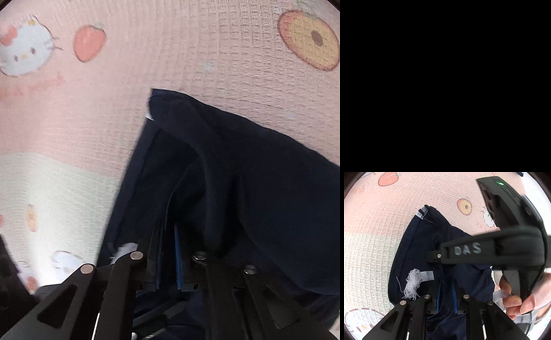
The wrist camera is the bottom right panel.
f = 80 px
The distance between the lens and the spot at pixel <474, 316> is 4.8 centimeters.
